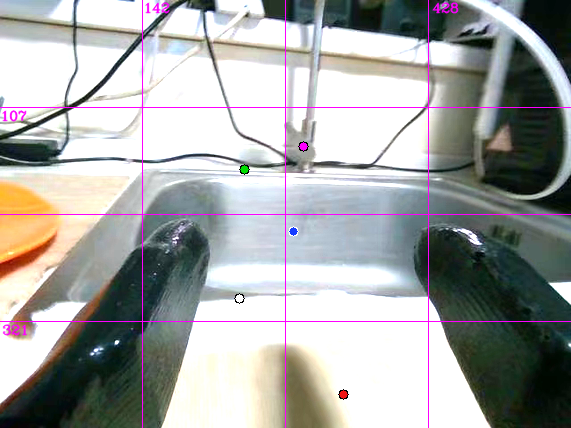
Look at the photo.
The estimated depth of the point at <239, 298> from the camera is 20.5 cm.
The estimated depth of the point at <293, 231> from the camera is 61.3 cm.
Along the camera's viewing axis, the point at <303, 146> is 58.8 cm out.
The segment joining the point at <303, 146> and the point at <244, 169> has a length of 12.0 cm.
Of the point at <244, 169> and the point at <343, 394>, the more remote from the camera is the point at <244, 169>.
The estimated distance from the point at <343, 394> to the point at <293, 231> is 47.2 cm.
